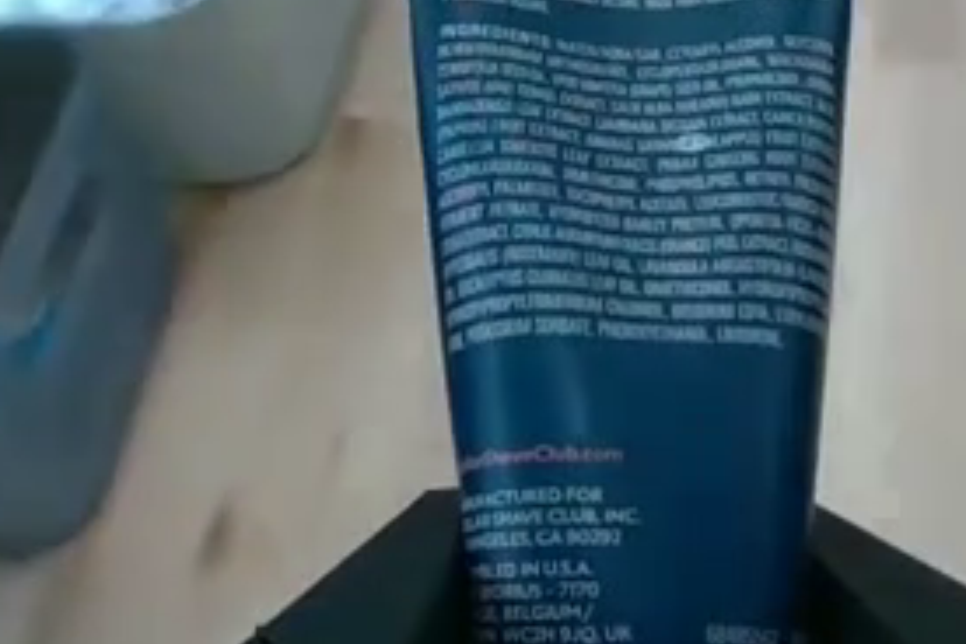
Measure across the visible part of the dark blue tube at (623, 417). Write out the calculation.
Physical span ~ 2.9 cm
Edges: (452, 409), (816, 427)
Apparent span = sqrt((816 - 452)**2 + (427 - 409)**2) = 364 px
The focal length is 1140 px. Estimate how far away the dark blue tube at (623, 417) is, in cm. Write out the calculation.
Distance = focal length * physical span / apparent span = 1140 * 2.9 / 364 = 9.1 cm
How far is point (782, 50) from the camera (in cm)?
9.3
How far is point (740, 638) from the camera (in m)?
0.087
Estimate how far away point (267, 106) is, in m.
0.355
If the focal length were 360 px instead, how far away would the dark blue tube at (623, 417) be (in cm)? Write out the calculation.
Distance = focal length * physical span / apparent span = 360 * 2.9 / 364 = 2.9 cm
